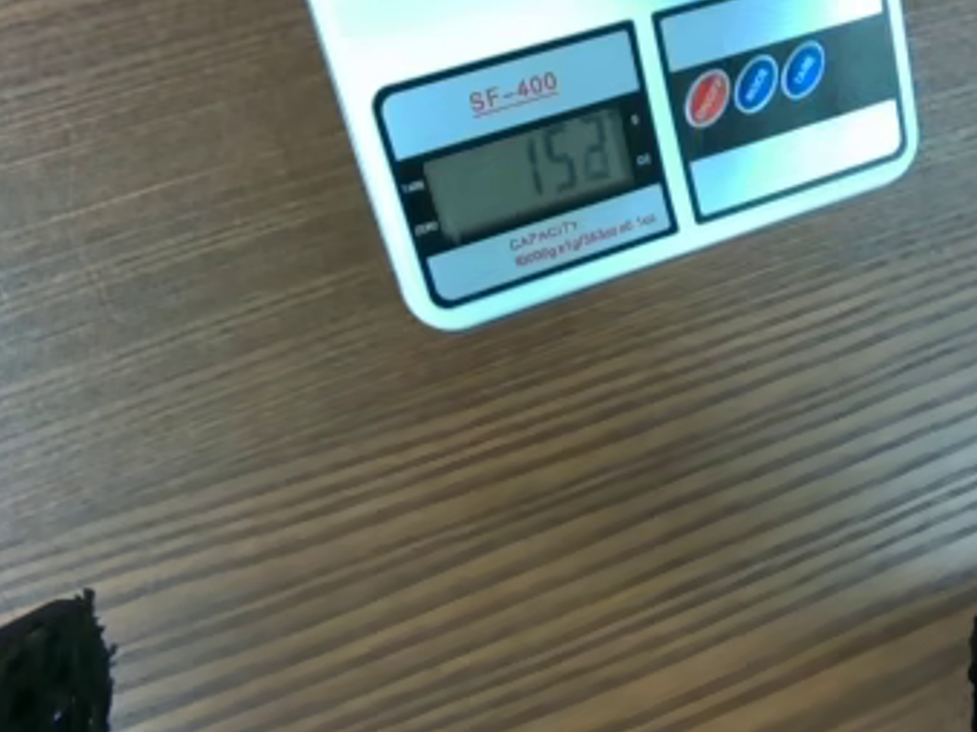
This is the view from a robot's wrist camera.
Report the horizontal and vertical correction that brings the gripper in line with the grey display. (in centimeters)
Left 0.3 centimeters / up 0.6 centimeters
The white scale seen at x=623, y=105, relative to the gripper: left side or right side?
Right
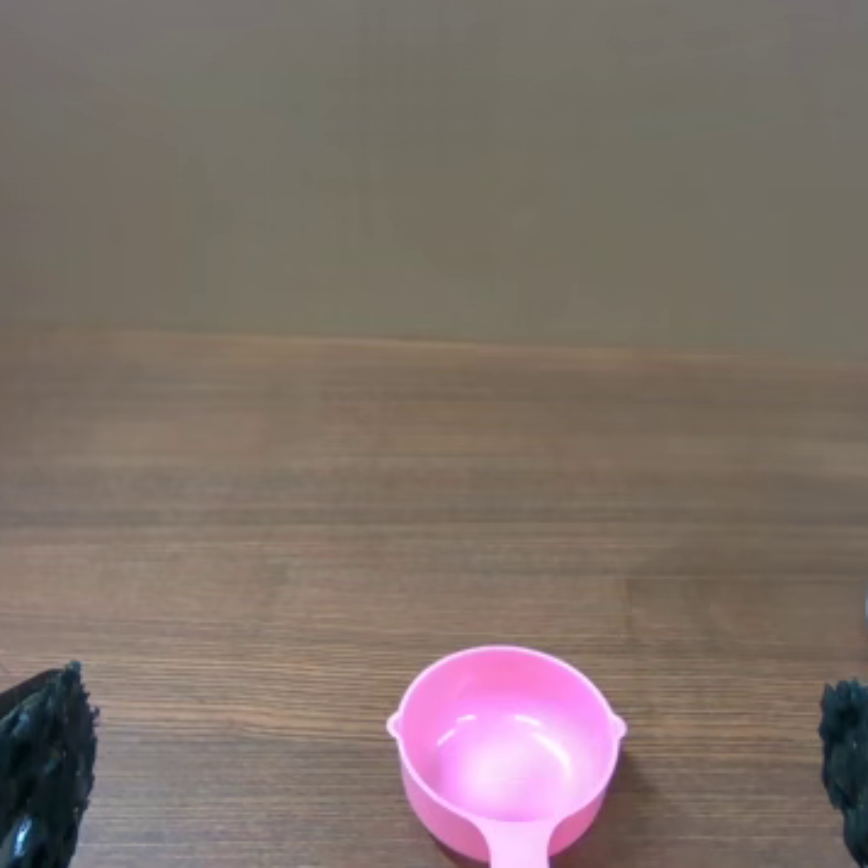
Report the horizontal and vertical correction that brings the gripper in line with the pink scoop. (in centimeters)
Right 1.1 centimeters / down 15.2 centimeters
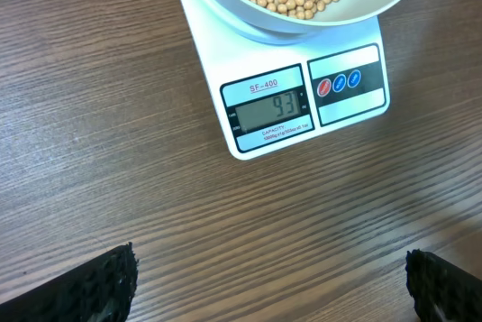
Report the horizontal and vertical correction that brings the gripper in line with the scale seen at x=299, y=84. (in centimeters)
Right 1.7 centimeters / up 2.4 centimeters
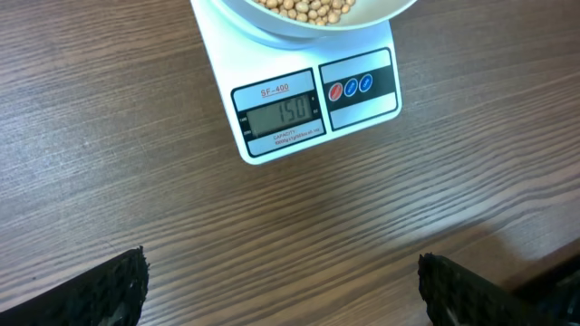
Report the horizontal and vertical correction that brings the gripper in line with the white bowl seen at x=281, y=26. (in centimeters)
Left 0.4 centimeters / up 6.9 centimeters
